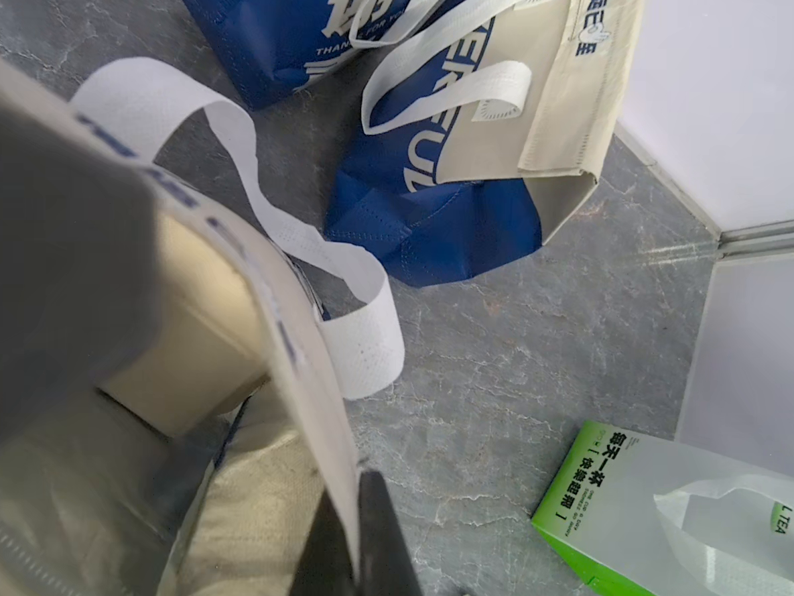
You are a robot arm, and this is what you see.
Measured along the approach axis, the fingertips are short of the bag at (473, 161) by 7.0 inches.
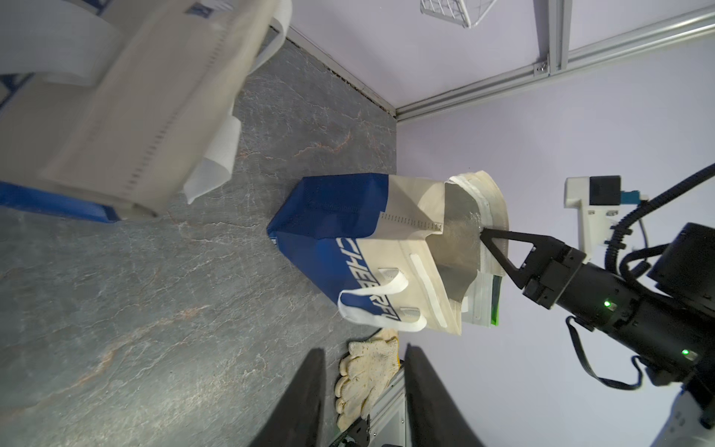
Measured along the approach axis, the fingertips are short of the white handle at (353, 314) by 6.6 inches.
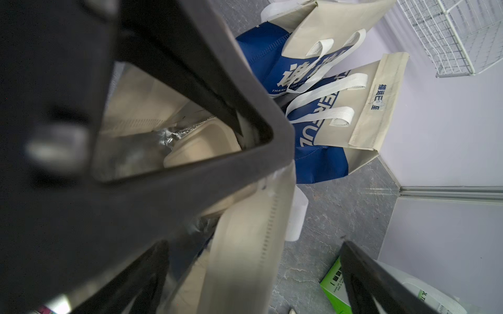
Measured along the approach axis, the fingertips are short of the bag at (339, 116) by 7.6 inches.
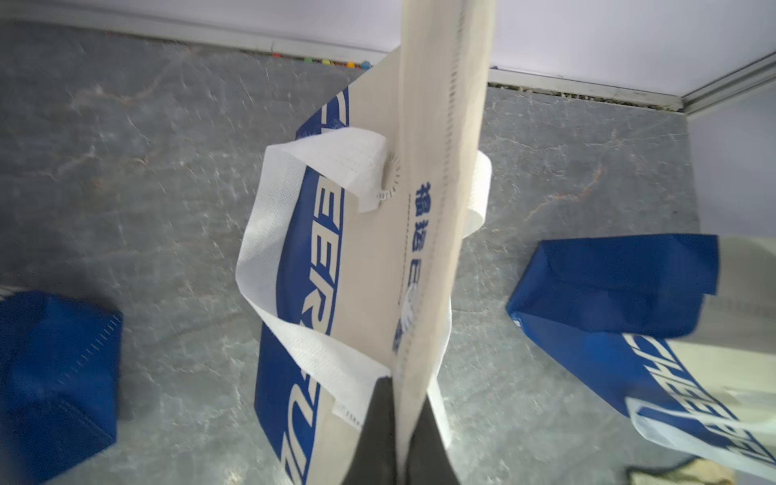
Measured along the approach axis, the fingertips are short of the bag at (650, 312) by 4.8 inches.
